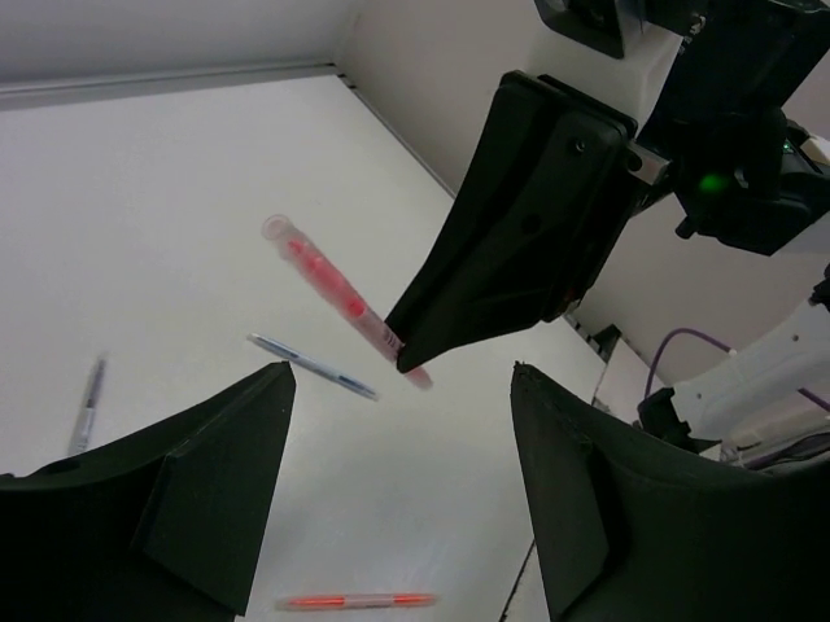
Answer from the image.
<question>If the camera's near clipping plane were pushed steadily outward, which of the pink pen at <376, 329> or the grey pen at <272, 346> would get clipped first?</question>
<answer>the pink pen</answer>
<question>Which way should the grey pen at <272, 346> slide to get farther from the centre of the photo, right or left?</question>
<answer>left</answer>
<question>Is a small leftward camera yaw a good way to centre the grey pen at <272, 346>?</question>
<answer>yes</answer>
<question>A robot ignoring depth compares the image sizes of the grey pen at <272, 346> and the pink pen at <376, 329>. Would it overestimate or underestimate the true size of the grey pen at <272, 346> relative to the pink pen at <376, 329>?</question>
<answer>underestimate</answer>
